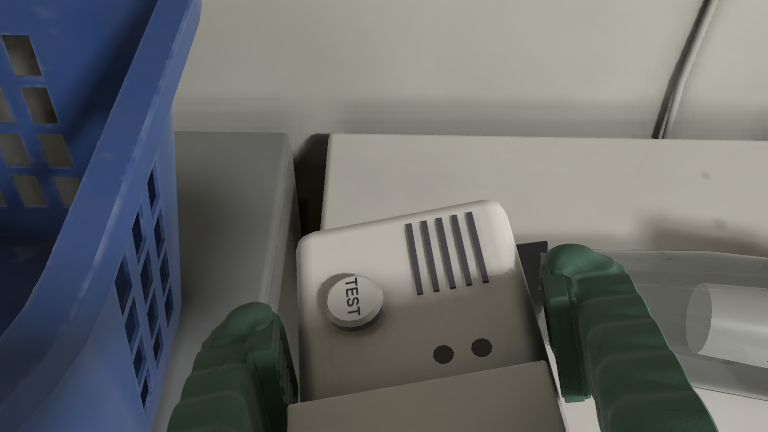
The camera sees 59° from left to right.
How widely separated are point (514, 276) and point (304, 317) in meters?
0.072

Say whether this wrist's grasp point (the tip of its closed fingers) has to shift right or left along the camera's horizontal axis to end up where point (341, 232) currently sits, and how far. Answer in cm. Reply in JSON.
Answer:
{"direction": "left", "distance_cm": 2.7}

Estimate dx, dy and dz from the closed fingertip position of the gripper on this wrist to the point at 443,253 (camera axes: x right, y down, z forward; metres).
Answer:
(0.009, -0.027, 0.001)

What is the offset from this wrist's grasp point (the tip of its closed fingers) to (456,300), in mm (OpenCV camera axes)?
(13, -13, -10)

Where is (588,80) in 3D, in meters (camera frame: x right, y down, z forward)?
(0.213, -0.141, 0.700)

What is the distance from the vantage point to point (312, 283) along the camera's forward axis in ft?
0.769

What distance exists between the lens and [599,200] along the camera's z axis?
0.642m

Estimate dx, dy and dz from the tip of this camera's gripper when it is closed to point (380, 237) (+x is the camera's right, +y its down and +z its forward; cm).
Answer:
(-1.2, -3.3, 1.2)

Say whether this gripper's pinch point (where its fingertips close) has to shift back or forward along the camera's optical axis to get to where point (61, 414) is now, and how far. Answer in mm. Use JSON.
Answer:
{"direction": "forward", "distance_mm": 63}

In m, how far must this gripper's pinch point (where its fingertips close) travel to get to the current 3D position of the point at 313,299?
0.037

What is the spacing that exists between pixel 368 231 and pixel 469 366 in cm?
6.5

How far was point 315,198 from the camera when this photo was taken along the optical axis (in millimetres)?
838

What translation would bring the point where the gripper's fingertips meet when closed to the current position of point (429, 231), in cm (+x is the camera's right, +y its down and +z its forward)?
(0.5, -3.5, 1.0)

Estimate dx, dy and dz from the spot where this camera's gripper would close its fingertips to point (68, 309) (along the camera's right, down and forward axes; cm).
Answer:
(-12.0, -0.8, 0.3)

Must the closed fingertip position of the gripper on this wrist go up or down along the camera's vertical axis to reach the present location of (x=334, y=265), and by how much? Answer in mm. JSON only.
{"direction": "up", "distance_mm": 23}

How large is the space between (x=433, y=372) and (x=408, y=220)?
61mm

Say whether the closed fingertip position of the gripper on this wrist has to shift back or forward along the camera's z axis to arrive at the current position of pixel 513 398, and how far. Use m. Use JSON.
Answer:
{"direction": "back", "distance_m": 0.057}

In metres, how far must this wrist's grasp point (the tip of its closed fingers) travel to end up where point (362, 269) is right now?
0.029

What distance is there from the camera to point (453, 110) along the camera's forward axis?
73.1 centimetres

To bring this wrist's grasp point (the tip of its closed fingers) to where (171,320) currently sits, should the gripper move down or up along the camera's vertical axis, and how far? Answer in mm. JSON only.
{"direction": "down", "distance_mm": 38}
